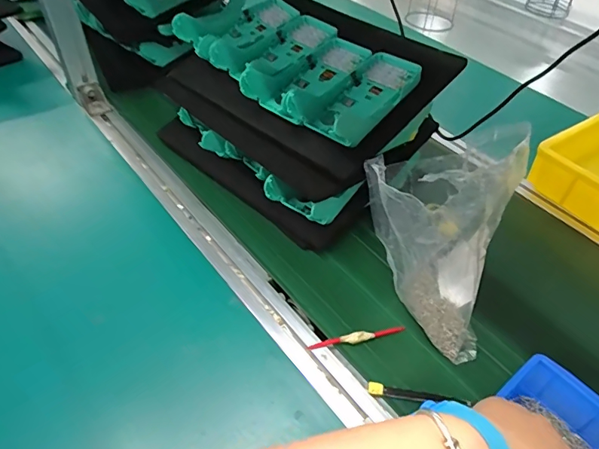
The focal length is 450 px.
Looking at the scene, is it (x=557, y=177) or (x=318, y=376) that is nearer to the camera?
(x=318, y=376)

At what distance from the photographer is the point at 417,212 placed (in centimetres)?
41.6

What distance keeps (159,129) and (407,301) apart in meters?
0.496

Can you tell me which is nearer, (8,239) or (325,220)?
(325,220)

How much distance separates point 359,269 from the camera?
56.4 cm

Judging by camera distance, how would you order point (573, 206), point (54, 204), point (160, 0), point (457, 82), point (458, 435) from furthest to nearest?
point (457, 82)
point (54, 204)
point (160, 0)
point (573, 206)
point (458, 435)

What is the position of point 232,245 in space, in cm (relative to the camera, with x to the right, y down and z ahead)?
(-8.4, 2.8, 58.9)

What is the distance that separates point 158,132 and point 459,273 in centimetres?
52.8

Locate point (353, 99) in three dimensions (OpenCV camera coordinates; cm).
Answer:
(7.1, -15.9, 56.8)

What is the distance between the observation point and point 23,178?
909 millimetres

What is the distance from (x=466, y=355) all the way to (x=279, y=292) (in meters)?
0.228

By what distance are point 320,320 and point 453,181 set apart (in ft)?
1.312

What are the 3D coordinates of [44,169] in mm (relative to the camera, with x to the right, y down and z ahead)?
(-479, -105, 905)

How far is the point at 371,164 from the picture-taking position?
43.6cm

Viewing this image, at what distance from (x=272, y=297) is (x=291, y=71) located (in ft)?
0.995

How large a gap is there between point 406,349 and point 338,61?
40.4 centimetres

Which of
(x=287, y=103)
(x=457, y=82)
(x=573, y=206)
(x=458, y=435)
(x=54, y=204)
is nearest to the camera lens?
(x=458, y=435)

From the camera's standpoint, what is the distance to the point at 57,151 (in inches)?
34.05

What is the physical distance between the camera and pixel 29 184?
92.4cm

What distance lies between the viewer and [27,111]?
31.93 inches

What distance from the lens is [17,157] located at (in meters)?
0.865

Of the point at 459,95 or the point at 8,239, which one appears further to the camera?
the point at 459,95

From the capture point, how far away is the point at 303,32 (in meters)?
0.678
